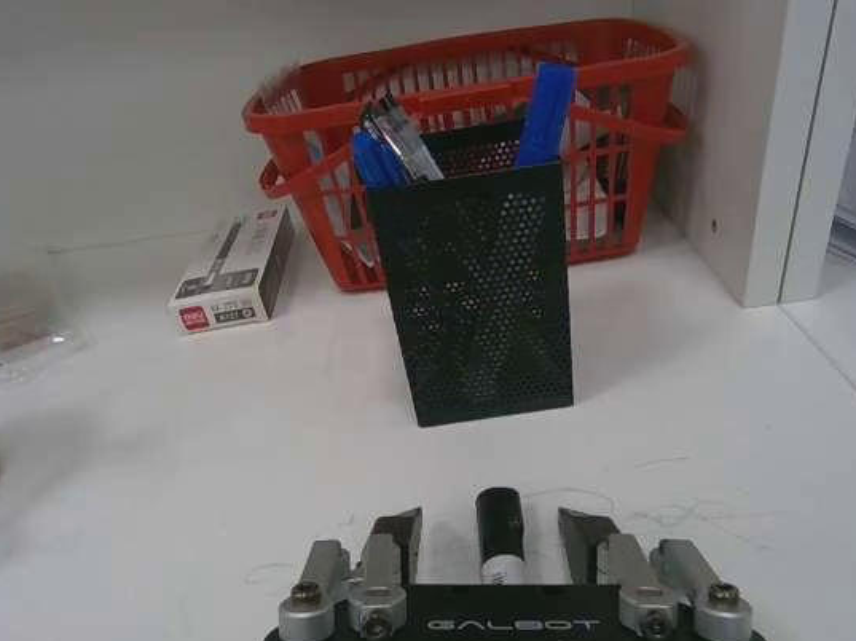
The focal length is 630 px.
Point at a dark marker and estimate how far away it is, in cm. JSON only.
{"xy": [501, 534], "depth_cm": 19.9}
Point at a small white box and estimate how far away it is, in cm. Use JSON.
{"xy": [233, 267], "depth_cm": 38.2}
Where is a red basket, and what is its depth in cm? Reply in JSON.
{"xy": [628, 94], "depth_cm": 30.9}
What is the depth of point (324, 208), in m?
0.336
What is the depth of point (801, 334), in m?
0.289
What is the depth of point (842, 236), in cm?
34.7
